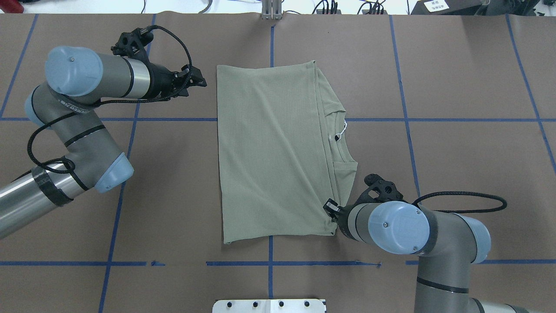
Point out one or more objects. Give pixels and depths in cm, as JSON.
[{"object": "red water bottle", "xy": [8, 6], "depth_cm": 112.1}, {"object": "aluminium frame post", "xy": [271, 9], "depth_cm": 99.0}]
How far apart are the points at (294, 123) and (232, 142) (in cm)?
18.9
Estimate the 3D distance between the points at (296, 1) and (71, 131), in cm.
98.0
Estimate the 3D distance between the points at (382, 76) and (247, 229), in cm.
62.8
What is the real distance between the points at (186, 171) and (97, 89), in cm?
37.8
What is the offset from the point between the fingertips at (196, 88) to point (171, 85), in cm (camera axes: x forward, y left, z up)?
-12.9, 1.7, -2.2
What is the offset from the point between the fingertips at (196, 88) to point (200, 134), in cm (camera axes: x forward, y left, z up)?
11.8, 1.8, -10.9
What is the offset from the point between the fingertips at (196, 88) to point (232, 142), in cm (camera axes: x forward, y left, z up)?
8.9, -7.7, -13.2
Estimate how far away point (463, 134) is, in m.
0.890
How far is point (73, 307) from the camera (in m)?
0.712
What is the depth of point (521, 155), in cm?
86.5
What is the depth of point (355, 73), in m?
0.961
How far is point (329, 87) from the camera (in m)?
0.931
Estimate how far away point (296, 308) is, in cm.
70.9
